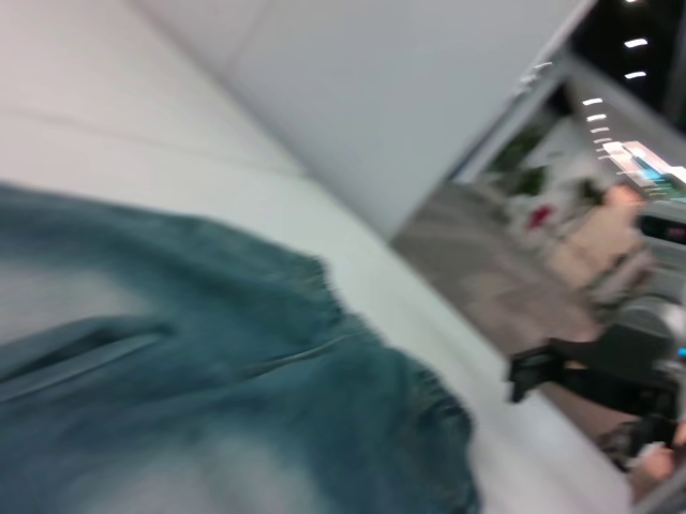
Find the distance between the shorts at pixel column 214, row 375 and the camera. I need it in centimetres. Leave out the unit.
=> 34.5
Find the distance between pixel column 616, row 244 and the camera. I need it in centimetres. Leave out the unit.
=> 545.8
Find the distance between pixel column 80, row 267 and the camera. I need it in centimetres. Leave out the unit.
=> 38.4
Find the distance between pixel column 352, row 473 and the camera. I need it in centimetres. Leave out the unit.
=> 39.5
Find the distance between pixel column 518, row 183 and the camera. I need it in centimetres. Leave out the unit.
=> 566.6
Find the distance between pixel column 510, row 339 and the camera. I need it in centimetres. Leave out the unit.
=> 349.4
